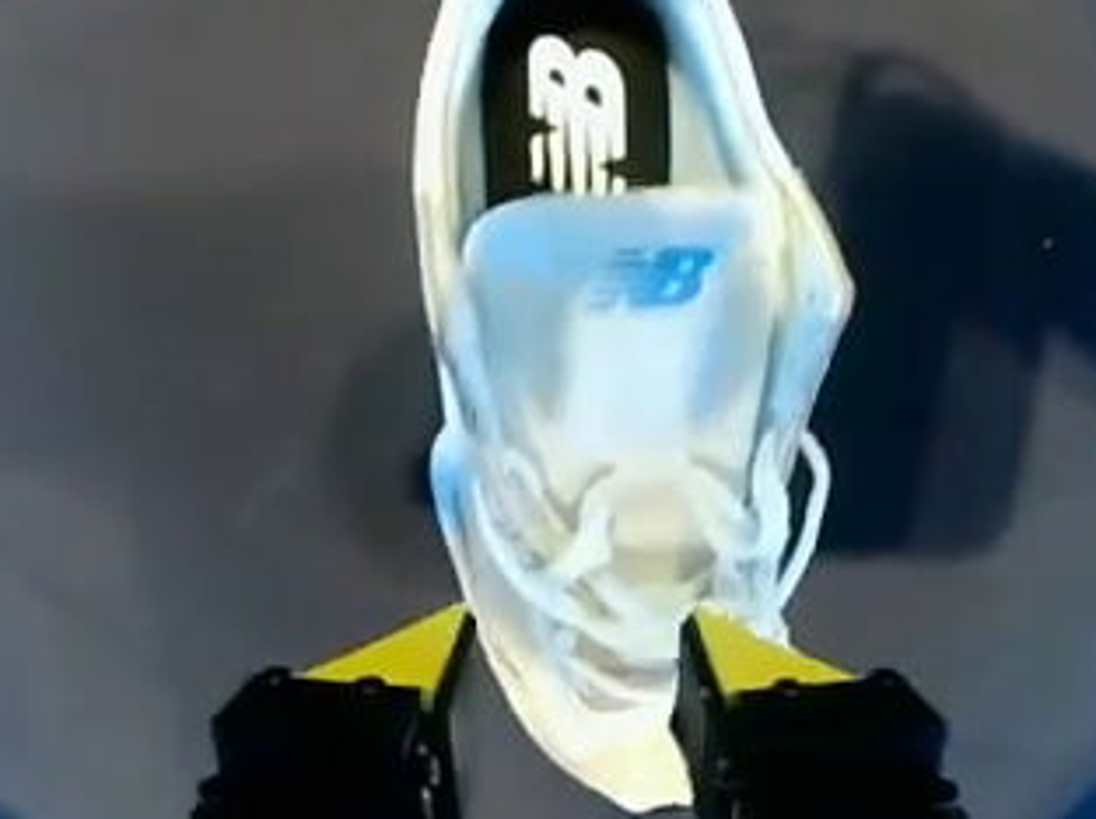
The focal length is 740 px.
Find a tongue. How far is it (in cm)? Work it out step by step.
Location: (621, 306)
Endpoints: (477, 356), (771, 337)
Apparent size = √((771 - 477)² + (356 - 337)²) = 295 px
Actual size ≈ 6.1 cm
Depth = focal length × actual size / apparent size = 740 × 6.1 / 295 = 15.3 cm
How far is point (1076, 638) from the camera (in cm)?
28.1
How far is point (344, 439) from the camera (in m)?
0.256
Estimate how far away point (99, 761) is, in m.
0.254
